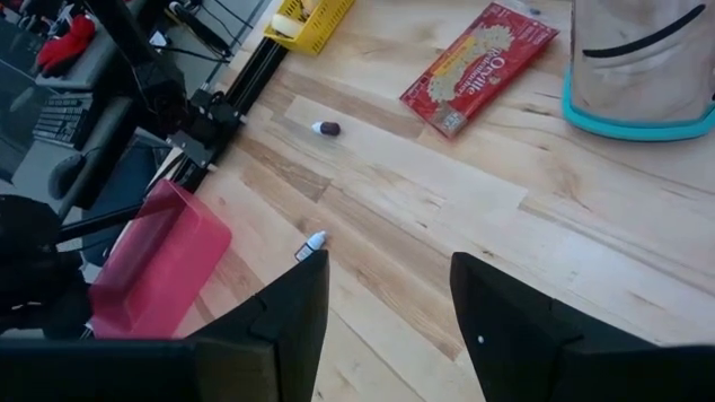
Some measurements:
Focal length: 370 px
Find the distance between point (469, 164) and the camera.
approximately 40.2 cm
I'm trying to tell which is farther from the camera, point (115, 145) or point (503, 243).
point (115, 145)
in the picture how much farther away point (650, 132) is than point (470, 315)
approximately 20.7 cm
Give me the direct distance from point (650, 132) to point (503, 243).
approximately 14.8 cm
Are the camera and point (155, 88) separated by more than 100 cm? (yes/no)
no
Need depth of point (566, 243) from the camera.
approximately 32.1 cm
